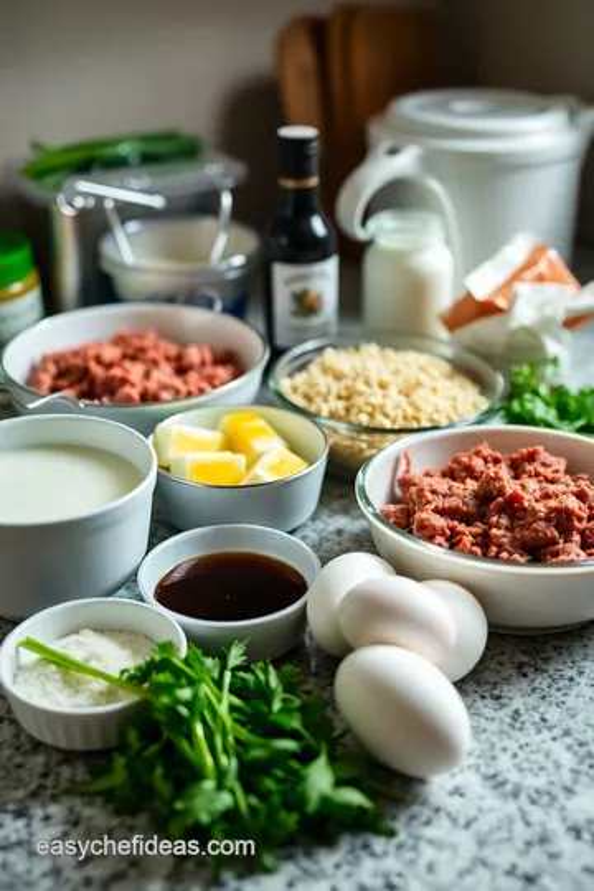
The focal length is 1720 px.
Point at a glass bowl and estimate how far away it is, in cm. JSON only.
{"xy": [380, 438], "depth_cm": 114.9}
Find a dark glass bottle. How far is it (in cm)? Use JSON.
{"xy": [299, 249], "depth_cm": 125.8}
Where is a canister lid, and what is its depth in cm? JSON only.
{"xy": [479, 114], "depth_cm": 135.3}
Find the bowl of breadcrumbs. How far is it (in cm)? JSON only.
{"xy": [383, 391], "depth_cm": 118.1}
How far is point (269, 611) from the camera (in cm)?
100.8
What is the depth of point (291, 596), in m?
1.021
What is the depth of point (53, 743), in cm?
94.3
